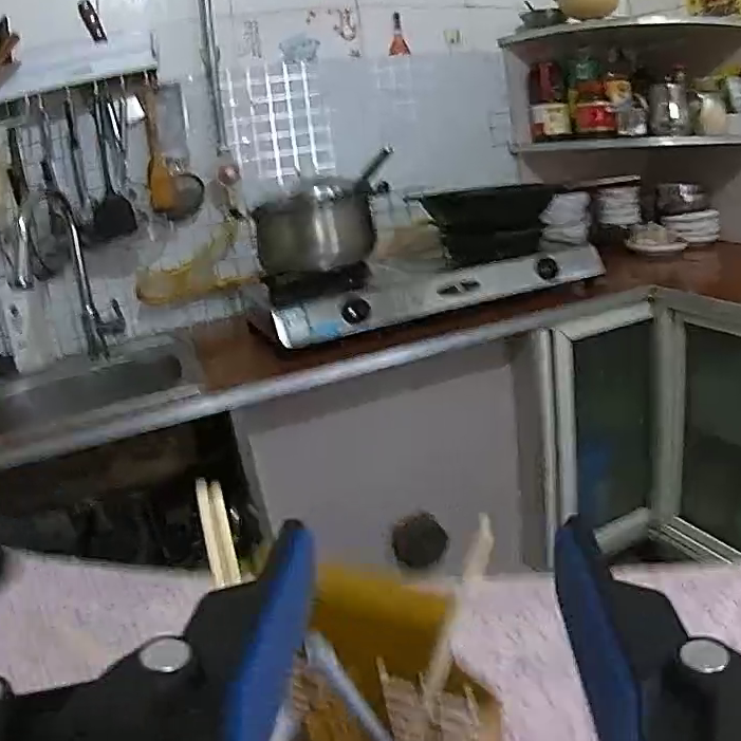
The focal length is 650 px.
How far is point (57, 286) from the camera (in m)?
1.34
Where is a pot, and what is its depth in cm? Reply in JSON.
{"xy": [319, 227], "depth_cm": 121.5}
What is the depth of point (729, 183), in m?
1.74
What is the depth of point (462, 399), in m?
1.30
